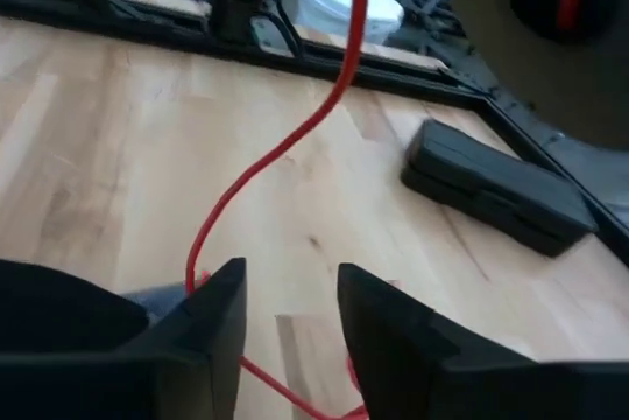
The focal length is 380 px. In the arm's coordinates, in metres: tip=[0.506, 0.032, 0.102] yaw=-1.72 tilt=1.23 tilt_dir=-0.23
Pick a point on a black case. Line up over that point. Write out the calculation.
Black case: pixel (515, 196)
Where the gripper would land: (234, 414)
Offset right in the picture: about 0.225 m
Offset up in the picture: about 0.176 m
Picture right, in the arm's axes = (cos(yaw), sin(yaw)) = (cos(-1.72), sin(-1.72)) = (-0.149, -0.989)
Picture up, in the arm's axes = (-sin(yaw), cos(yaw)) = (0.989, -0.149)
Move = offset right * picture right + offset up * picture up = 0.225 * (-0.149, -0.989) + 0.176 * (0.989, -0.149) = (0.141, -0.249) m
Goal = tip + move = (0.506, 0.032) + (0.141, -0.249) = (0.647, -0.217) m
Length of the move = sqrt(0.141^2 + (-0.249)^2) = 0.286 m
Lined up already (within 0.02 m)? 0.286 >= 0.02, so no
